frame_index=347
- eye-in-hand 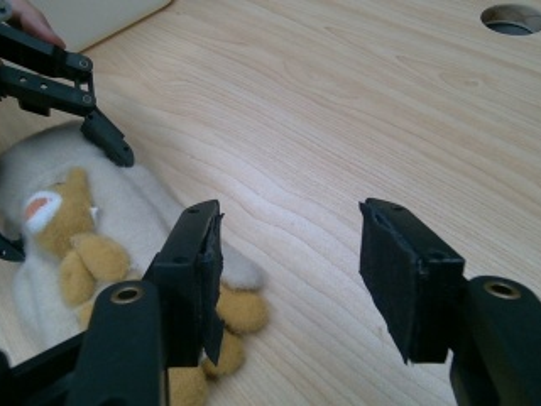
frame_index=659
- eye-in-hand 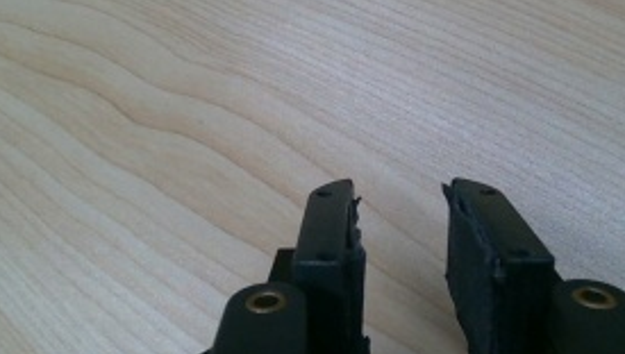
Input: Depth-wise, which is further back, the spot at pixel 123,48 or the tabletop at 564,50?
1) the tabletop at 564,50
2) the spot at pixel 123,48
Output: 2)
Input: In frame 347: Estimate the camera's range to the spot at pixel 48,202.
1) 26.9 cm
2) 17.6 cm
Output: 2)
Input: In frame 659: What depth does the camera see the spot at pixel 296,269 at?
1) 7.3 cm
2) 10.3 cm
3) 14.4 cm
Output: 1)
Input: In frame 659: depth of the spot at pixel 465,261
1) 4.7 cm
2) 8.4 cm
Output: 2)
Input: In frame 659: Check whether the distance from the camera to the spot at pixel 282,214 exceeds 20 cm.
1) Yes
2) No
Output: 2)
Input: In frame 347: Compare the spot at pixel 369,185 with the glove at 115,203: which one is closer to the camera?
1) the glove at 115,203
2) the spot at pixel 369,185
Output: 1)
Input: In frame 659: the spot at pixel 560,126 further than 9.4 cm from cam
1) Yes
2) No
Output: 1)
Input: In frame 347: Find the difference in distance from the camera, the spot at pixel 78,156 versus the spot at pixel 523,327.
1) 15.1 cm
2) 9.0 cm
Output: 1)
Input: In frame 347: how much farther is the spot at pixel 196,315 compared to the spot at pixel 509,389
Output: 2.0 cm.
